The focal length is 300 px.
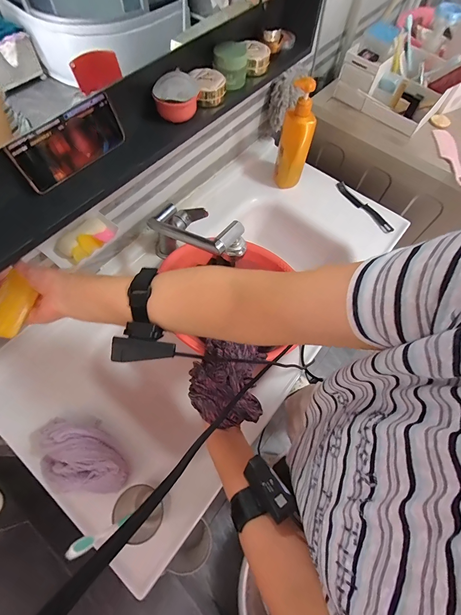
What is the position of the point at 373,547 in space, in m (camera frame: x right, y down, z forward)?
(0.105, 0.177, 0.221)

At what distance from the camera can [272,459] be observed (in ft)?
4.46

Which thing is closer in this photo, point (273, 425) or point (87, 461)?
point (87, 461)

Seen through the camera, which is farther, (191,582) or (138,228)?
(191,582)

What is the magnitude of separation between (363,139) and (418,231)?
0.30 m

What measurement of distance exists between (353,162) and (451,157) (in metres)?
0.24

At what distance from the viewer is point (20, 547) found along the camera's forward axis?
2.107ft

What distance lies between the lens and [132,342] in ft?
1.14

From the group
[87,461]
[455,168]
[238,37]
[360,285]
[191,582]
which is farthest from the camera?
[191,582]

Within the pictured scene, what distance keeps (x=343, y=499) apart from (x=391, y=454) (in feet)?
0.22

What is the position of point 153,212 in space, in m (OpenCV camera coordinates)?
(-0.195, -0.241, 0.761)

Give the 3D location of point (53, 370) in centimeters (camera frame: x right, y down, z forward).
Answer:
(-36.0, 12.8, 60.9)

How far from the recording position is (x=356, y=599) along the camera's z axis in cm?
21.6

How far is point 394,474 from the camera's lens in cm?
22.2

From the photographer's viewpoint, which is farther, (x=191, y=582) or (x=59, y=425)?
(x=191, y=582)

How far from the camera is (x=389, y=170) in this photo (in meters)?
0.84

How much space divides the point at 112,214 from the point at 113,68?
1886 millimetres

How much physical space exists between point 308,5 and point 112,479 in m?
0.95

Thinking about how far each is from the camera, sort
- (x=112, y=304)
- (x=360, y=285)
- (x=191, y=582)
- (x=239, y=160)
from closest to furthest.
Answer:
(x=360, y=285) < (x=112, y=304) < (x=239, y=160) < (x=191, y=582)

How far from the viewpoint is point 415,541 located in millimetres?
200

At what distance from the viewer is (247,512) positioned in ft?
1.26

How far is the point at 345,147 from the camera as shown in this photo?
2.895 feet

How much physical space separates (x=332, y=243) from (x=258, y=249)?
0.708ft
